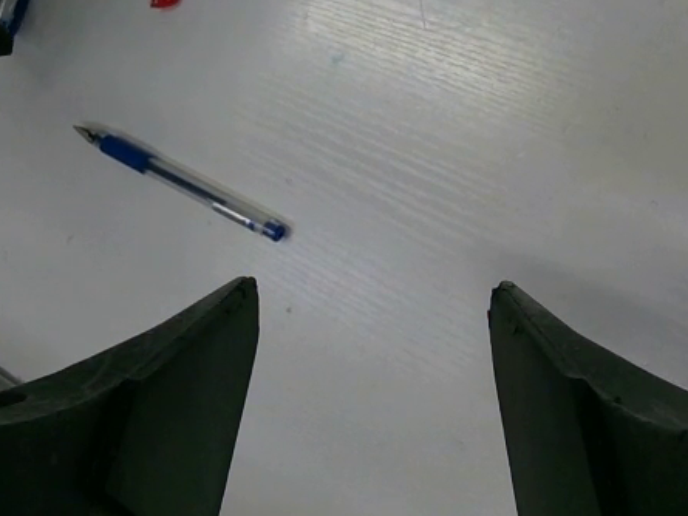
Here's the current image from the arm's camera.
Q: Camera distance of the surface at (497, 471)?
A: Roughly 10.5 in.
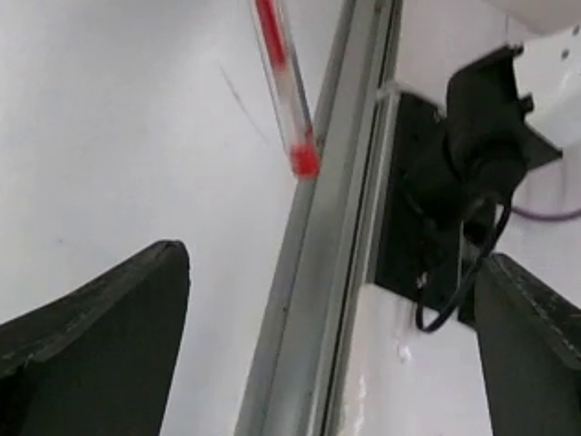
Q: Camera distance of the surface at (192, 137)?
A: Roughly 20.4 in.
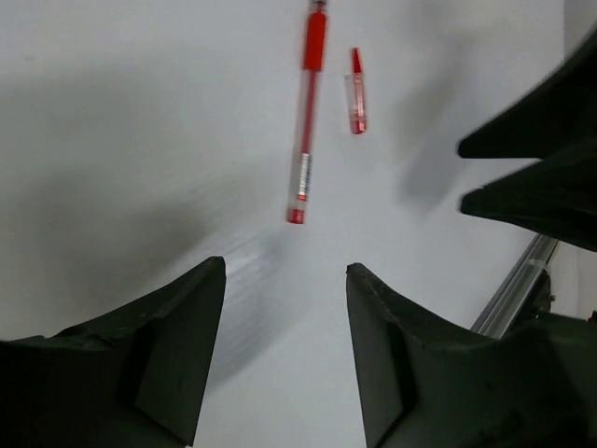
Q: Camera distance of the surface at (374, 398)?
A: Roughly 3.7 in.
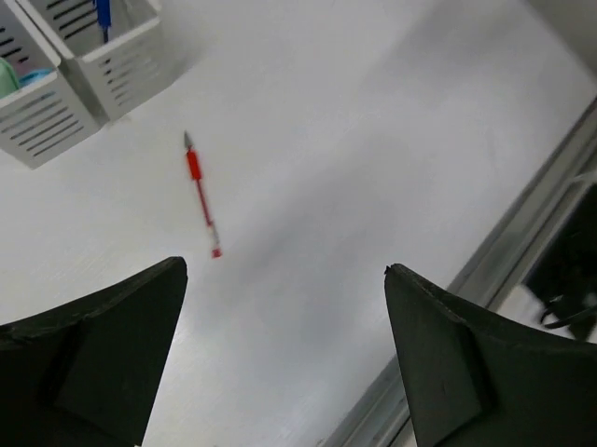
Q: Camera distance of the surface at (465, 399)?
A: Roughly 3.0 in.
